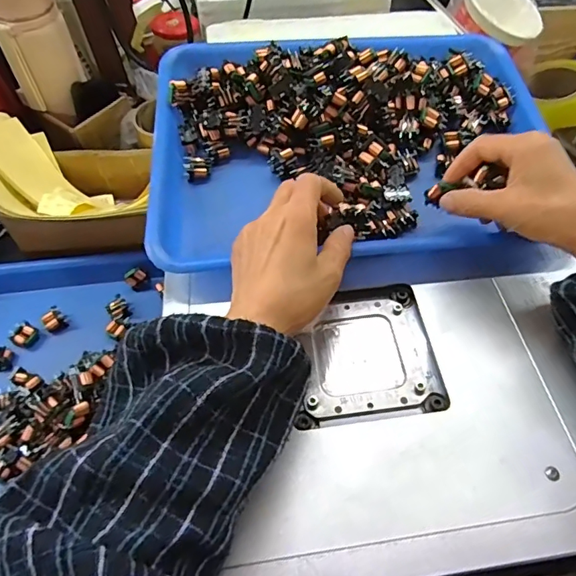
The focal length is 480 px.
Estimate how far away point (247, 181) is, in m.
0.367
